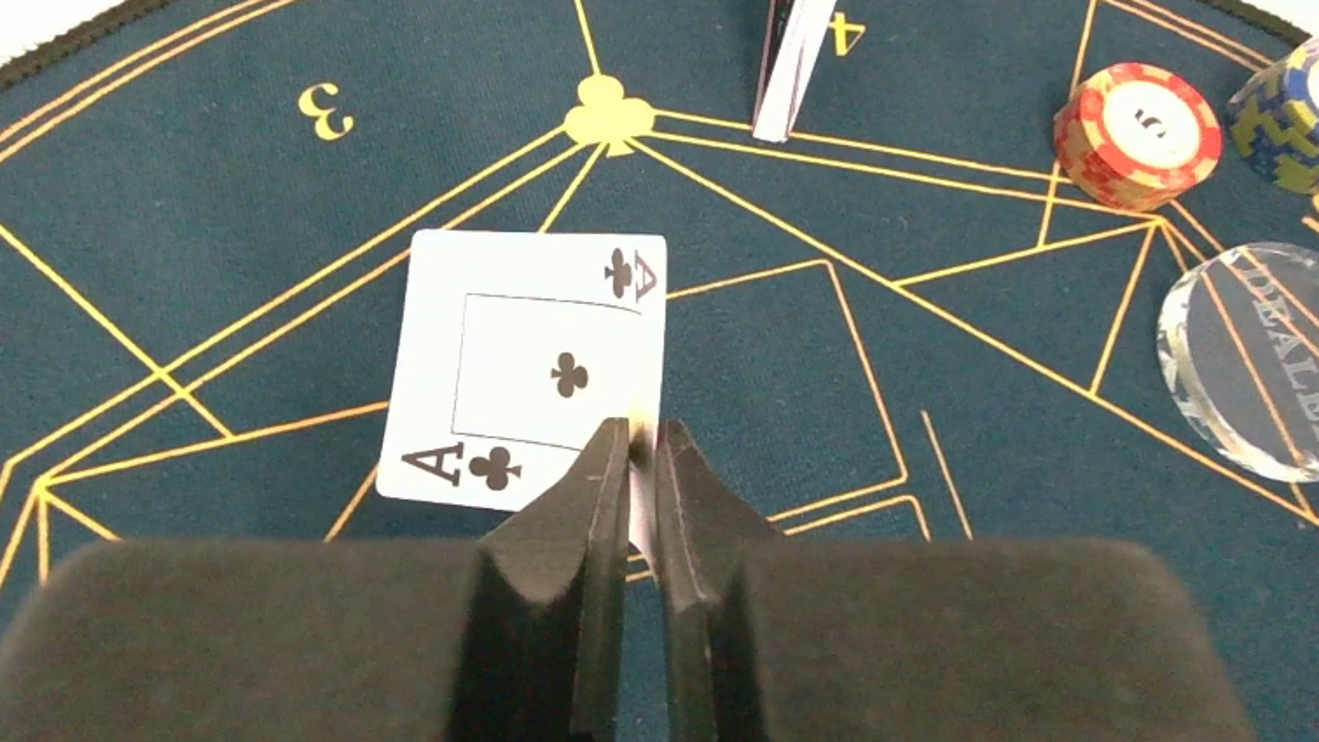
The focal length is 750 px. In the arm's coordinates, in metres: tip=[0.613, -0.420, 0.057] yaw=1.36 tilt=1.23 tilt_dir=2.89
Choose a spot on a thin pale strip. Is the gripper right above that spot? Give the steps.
Thin pale strip: pixel (806, 20)
Where the gripper would land: (645, 425)
Offset right in the picture ≈ 0.039 m
Offset up in the picture ≈ 0.101 m
Picture right, in the arm's axes = (cos(yaw), sin(yaw)) = (cos(1.36), sin(1.36)) = (0.209, 0.978)
Picture up, in the arm's axes = (-sin(yaw), cos(yaw)) = (-0.978, 0.209)
Move = offset right · picture right + offset up · picture up = 0.039 · (0.209, 0.978) + 0.101 · (-0.978, 0.209) = (-0.091, 0.059) m
New position = tip + move = (0.613, -0.420) + (-0.091, 0.059) = (0.522, -0.361) m
Length of the move = √((-0.091)² + 0.059²) = 0.108 m
Lined up (within 0.02 m)? 0.108 ≥ 0.02, so no
